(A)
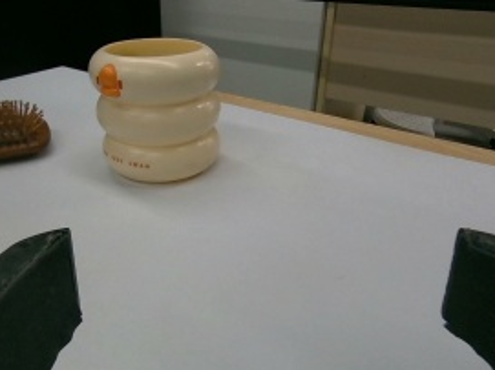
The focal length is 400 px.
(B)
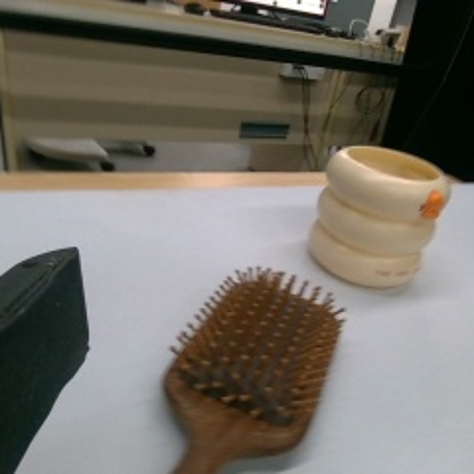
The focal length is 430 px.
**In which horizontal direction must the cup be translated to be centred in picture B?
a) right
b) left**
b)

